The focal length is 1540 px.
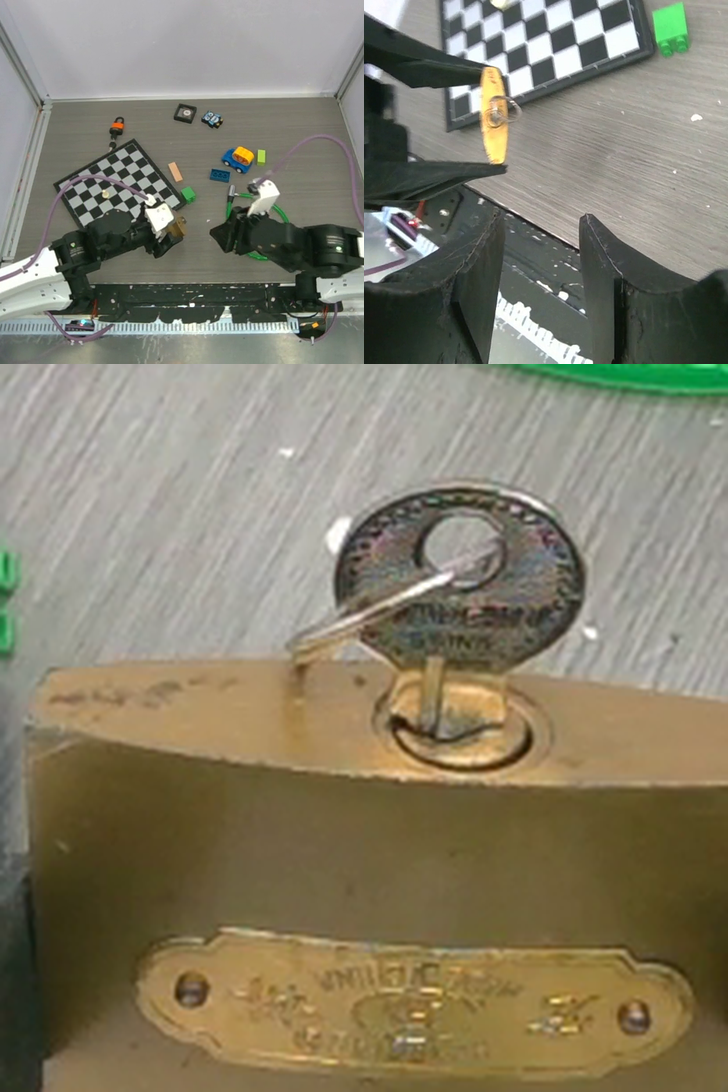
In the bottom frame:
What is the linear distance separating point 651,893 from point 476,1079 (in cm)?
2.4

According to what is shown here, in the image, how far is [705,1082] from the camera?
5.56 inches

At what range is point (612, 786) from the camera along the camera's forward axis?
0.123 m

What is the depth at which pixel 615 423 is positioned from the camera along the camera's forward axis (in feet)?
1.184

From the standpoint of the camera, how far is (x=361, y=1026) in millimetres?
136

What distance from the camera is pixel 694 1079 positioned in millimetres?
141

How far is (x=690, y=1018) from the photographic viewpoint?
0.137 m

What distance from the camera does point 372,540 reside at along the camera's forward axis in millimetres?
126

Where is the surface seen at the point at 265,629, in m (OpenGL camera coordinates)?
(-0.022, 0.023, -0.356)

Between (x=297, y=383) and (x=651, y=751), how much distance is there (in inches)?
10.51

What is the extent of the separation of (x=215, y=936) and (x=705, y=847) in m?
0.042

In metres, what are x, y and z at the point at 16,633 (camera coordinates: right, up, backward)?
(-0.081, 0.022, -0.366)

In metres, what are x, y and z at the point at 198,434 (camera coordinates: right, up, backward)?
(-0.040, 0.072, -0.376)

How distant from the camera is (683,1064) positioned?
14.0 cm

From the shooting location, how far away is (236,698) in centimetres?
13.0
